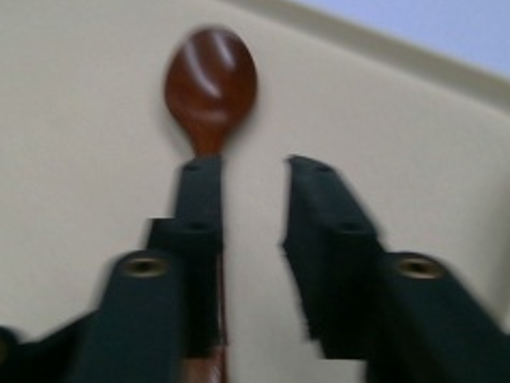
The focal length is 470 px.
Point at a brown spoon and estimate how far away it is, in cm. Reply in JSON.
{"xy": [213, 80], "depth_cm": 19.7}
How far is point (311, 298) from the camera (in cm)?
8.6
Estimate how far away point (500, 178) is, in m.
0.178
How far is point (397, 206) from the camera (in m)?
0.171
